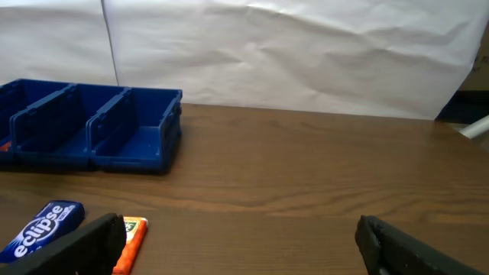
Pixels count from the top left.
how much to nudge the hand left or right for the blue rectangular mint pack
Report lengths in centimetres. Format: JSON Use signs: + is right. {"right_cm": -20.1}
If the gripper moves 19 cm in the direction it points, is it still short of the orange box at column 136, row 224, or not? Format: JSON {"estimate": false}
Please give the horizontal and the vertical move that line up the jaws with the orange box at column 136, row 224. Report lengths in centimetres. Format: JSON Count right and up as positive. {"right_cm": -12.2, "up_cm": -14.1}
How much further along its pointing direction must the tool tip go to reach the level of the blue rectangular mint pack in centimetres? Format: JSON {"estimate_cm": 12.0}
